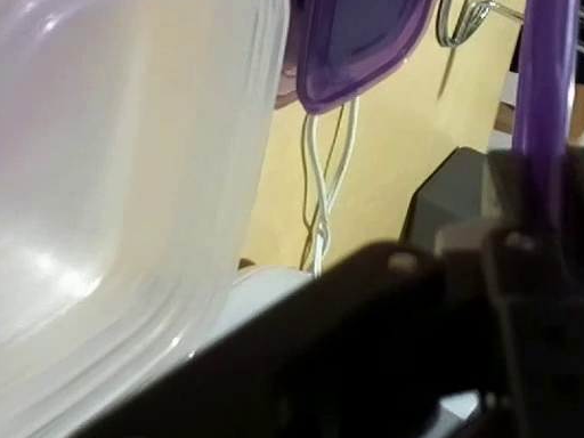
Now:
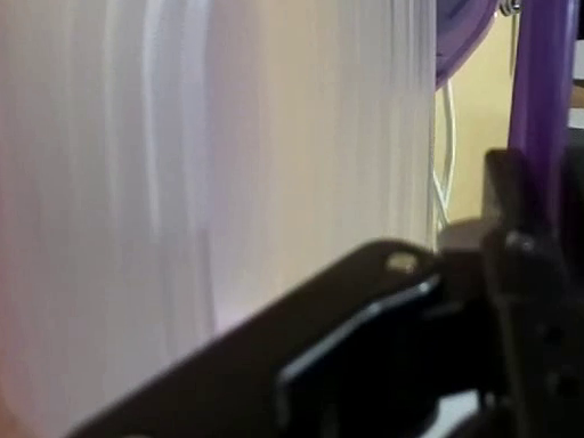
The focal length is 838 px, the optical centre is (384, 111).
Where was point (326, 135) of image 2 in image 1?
[176, 147]
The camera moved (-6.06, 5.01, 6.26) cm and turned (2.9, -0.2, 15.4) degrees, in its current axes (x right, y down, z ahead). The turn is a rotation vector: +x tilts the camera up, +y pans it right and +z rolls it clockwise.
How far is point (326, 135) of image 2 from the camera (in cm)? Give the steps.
Match in image 1: (176, 147)
Lens distortion: small
With the camera's turn undone = (176, 147) rotated by (-2.9, 0.2, -15.4) degrees = (201, 243)
Shift in x = 201 - 326 = -125 px
Pixels from centre = 201 - 384 = -183 px
Depth = (focal length * move right - pixels from centre * move ahead) / shift = (838 * (-6.06) - (-183) * 6.26) / (-125) = (-5078.28 - (-1145.58)) / (-125) = -3932.7 / (-125) = 31.5 cm
